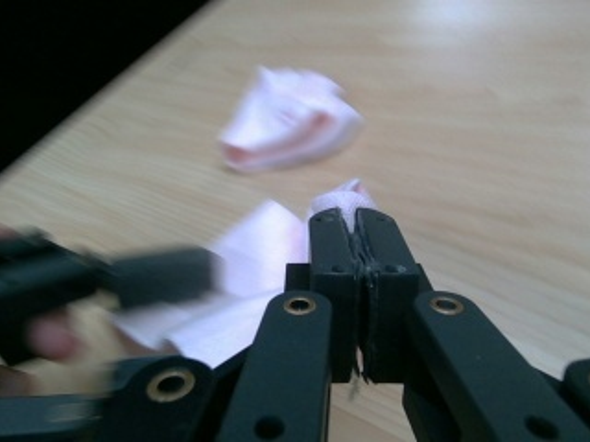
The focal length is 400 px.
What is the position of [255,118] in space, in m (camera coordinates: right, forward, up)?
(-0.028, 0.291, 0.074)

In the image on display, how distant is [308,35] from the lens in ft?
1.291

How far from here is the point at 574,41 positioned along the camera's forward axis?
255 mm

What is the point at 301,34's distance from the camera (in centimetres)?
40.1

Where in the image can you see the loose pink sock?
(345, 196)

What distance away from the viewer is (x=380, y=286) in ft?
0.247

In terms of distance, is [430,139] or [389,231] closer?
[389,231]

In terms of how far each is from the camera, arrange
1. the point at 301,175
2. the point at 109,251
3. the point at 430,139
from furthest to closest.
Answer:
the point at 109,251 > the point at 301,175 > the point at 430,139

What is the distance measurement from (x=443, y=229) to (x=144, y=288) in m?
0.143

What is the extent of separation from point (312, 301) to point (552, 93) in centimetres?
24.1

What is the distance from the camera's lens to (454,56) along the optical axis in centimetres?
29.0

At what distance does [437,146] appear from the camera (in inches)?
9.42

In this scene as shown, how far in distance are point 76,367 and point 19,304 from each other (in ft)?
0.373

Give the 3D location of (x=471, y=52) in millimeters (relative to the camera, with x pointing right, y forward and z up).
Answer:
(130, 286, 124)

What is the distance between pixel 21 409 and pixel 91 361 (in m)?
0.131

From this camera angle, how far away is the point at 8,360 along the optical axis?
0.148 meters

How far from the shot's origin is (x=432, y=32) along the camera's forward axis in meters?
0.321

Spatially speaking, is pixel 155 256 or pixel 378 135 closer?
pixel 155 256
